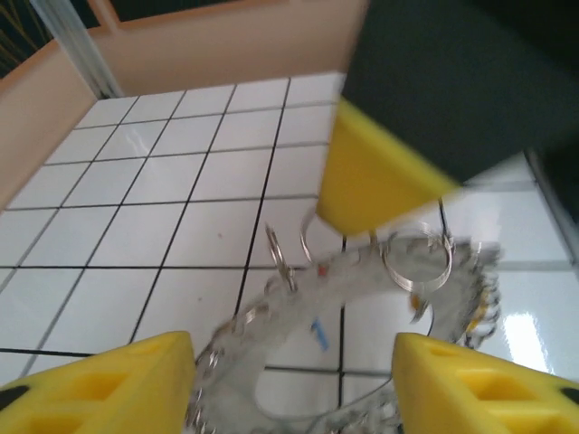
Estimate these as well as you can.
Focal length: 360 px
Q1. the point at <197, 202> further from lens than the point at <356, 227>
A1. Yes

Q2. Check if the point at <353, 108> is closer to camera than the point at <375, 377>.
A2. Yes

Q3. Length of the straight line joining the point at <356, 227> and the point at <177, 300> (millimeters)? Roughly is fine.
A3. Roughly 303 mm.

